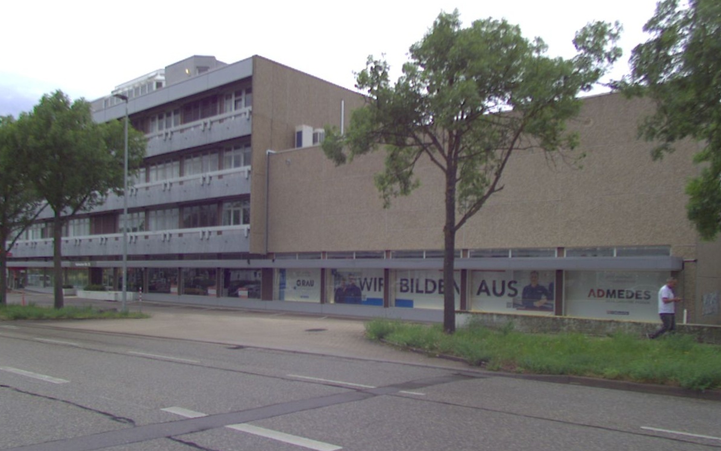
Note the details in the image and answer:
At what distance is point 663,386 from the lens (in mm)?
9841

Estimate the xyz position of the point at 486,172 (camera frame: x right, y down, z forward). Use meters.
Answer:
(3.47, -1.39, 17.05)

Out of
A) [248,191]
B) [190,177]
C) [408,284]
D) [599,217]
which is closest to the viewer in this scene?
[599,217]

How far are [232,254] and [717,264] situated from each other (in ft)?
91.6

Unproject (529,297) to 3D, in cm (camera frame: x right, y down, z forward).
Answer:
(817, 343, 2967)

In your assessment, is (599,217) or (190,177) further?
(190,177)

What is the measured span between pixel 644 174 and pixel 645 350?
633 inches

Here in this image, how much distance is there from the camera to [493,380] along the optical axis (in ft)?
38.9

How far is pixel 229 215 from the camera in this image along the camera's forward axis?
1757 inches

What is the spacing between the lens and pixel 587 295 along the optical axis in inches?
1103

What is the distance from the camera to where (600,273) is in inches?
1091

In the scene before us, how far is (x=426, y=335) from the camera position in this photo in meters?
14.3

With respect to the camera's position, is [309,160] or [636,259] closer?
[636,259]

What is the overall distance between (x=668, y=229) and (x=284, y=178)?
2290 cm

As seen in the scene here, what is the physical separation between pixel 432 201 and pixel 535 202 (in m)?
5.61

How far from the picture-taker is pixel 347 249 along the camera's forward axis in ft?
118

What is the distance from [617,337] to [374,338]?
6.22 metres

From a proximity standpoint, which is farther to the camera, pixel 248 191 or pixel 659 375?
pixel 248 191

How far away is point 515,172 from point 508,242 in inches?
130

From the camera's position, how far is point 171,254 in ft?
149

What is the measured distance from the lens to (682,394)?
9.63 meters

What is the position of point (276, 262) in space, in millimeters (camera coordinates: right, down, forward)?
(-5226, 2255, 37085)

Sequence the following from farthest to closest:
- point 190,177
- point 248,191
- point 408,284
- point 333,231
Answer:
point 190,177 > point 248,191 > point 333,231 > point 408,284
